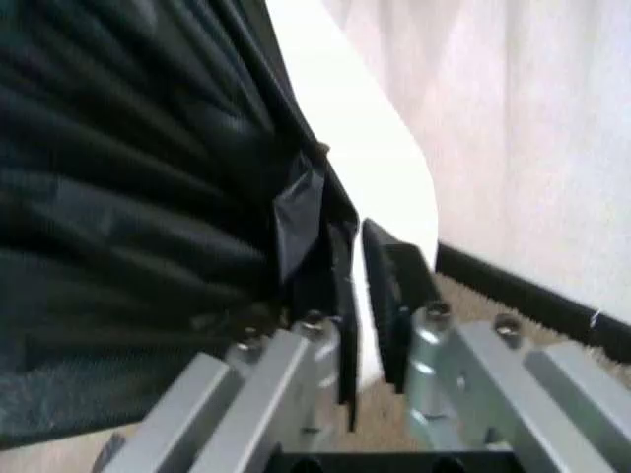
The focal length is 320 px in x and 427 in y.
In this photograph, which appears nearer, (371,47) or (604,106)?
(604,106)

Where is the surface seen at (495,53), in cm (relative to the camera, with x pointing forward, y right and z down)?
(34.1, 19.8, -15.0)

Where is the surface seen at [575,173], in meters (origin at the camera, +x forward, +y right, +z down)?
(0.348, 0.290, -0.054)

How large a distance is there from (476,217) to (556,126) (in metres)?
0.145

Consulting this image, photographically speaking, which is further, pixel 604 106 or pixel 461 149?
pixel 461 149

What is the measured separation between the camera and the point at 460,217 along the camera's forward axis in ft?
1.588

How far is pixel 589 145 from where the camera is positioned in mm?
326

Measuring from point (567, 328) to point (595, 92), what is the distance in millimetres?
261

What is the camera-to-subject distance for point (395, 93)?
44.8 centimetres

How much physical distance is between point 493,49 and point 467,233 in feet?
0.701

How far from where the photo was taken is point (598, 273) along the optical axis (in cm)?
38.6

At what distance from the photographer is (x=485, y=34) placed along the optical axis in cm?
33.8

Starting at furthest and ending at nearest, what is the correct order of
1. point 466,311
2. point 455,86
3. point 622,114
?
point 466,311, point 455,86, point 622,114

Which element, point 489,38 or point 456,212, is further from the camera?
point 456,212

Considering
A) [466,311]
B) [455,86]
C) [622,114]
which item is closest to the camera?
[622,114]

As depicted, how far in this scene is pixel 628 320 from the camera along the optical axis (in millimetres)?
391

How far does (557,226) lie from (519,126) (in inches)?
4.37

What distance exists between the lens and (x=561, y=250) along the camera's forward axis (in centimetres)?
40.3

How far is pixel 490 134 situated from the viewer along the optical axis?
39.0 centimetres

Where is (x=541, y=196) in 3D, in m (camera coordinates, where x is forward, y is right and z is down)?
(0.385, 0.280, -0.039)

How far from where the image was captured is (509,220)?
1.416ft

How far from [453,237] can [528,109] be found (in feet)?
0.655

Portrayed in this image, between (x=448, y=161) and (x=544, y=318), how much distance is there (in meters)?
0.225
